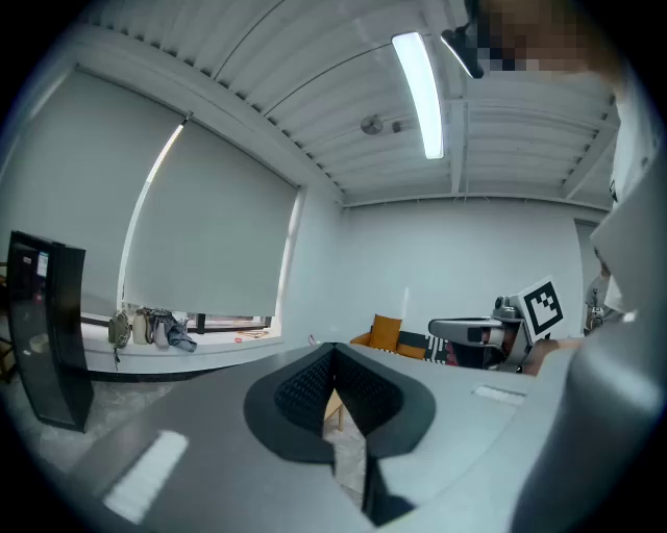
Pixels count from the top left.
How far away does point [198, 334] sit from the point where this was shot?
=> About 1.25 m
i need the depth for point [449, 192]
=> About 1.90 m
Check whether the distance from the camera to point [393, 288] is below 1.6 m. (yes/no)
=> No
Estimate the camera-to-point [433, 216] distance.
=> About 2.17 m
